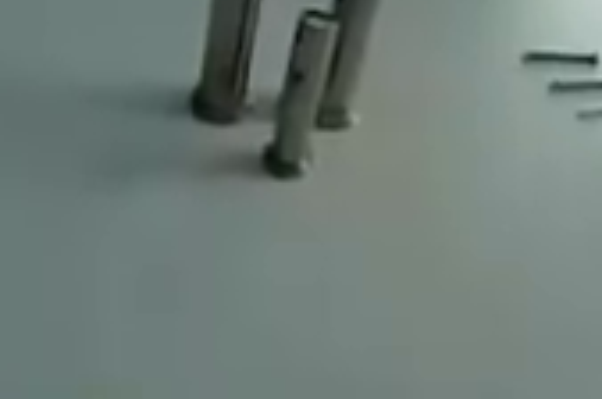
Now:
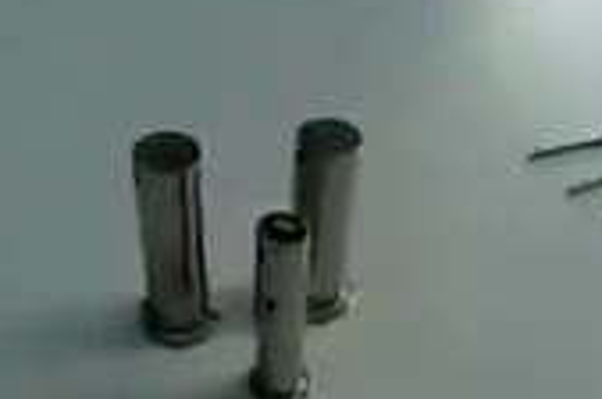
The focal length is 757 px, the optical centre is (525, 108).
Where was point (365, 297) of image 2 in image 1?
[364, 124]
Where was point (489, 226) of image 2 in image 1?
[479, 97]
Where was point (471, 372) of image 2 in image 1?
[439, 187]
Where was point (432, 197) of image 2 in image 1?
[437, 68]
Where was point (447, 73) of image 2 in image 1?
out of view
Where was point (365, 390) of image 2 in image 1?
[352, 180]
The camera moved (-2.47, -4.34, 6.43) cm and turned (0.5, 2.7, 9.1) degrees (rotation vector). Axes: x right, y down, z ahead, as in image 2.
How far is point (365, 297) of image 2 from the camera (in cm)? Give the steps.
In image 1: (364, 124)
Lens distortion: too large to triangulate
Estimated depth ≈ 24.5 cm
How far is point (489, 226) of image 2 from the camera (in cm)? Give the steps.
In image 1: (479, 97)
Lens distortion: small
Without the rotation = (479, 97) rotated by (-0.5, -2.7, -9.1) degrees = (443, 114)
Parallax in y = 114 − 226 = -112 px
Pixels from centre = 114 − 108 = 6 px
Depth = (focal length × move down − pixels from centre × move ahead) / parallax = (757 × (-4.34) − 6 × 6.43) / (-112) = (-3285.38 − 38.58) / (-112) = -3323.96 / (-112) = 29.7 cm
